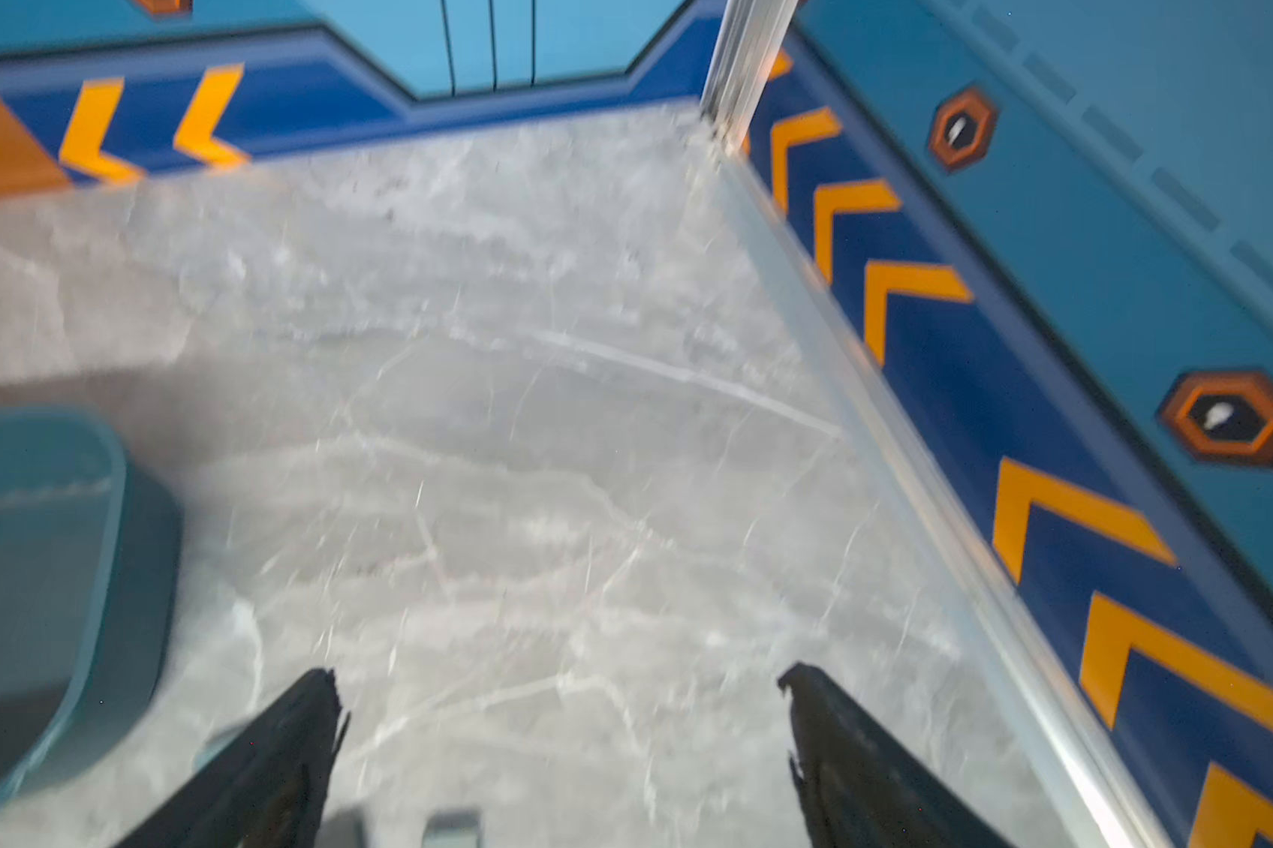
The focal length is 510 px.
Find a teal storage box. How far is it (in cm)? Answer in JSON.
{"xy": [16, 526], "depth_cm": 27.5}
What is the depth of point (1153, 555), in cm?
27.1
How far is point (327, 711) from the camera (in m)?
0.09
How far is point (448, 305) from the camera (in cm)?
36.5
